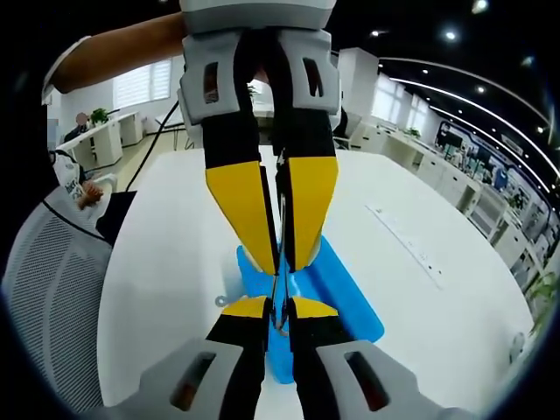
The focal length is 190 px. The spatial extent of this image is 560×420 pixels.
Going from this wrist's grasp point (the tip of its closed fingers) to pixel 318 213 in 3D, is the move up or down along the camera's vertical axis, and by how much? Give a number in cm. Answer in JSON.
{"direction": "up", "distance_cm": 6.2}

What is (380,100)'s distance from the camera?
379.5 cm

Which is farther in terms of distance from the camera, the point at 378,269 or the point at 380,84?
the point at 380,84

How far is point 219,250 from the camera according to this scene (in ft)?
0.898

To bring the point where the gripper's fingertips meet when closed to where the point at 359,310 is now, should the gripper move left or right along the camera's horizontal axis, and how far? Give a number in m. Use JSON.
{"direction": "right", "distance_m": 0.084}

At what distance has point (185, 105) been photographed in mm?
63

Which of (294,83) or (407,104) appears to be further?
(407,104)

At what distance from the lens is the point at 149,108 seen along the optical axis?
2.897 m

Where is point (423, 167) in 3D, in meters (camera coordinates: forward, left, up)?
(1.919, -1.929, 0.632)

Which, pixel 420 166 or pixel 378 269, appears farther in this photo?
pixel 420 166

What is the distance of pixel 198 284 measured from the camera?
0.721 feet

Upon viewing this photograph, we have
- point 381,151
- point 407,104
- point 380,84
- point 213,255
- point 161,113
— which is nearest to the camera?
point 213,255

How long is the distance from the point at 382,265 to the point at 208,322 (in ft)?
0.956

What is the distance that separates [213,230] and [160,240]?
0.098 metres

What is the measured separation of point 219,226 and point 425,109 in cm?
702.6

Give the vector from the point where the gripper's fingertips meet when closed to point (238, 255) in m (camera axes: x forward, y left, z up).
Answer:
(0.088, 0.056, 0.013)

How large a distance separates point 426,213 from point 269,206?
0.627m

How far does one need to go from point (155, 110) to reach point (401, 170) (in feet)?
15.340

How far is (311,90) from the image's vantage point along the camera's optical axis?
0.240 feet

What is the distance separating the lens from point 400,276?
271mm

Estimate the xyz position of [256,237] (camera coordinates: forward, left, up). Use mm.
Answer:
(71, 10, -9)

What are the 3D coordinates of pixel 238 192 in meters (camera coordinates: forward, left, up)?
(0.067, 0.016, 0.008)

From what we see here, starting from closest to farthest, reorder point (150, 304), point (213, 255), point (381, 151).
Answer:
point (150, 304)
point (213, 255)
point (381, 151)

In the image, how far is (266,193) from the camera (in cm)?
7.1

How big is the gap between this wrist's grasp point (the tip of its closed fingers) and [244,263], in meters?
0.096

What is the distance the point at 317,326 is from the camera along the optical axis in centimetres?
7.2

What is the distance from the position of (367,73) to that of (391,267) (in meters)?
4.660
